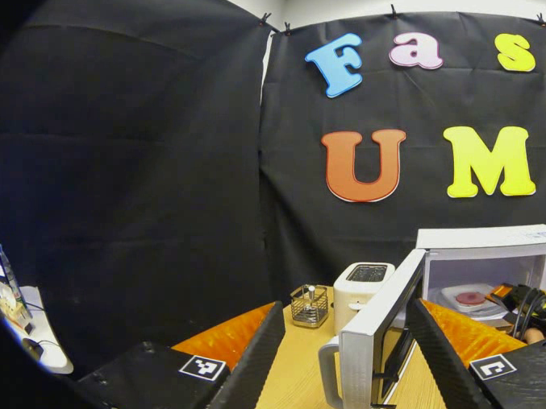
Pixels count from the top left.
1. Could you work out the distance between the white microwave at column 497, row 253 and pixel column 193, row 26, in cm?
About 126.5 centimetres
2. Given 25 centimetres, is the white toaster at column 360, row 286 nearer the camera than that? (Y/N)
N
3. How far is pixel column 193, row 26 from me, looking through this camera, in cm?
About 77.3 centimetres
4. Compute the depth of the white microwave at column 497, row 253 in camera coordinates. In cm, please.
About 32.3 centimetres
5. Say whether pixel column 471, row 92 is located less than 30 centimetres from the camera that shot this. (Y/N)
N
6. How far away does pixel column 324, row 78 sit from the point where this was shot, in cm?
About 93.5 centimetres
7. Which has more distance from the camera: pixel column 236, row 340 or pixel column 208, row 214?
Pixel column 208, row 214
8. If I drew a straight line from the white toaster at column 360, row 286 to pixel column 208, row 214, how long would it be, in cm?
About 59.0 centimetres
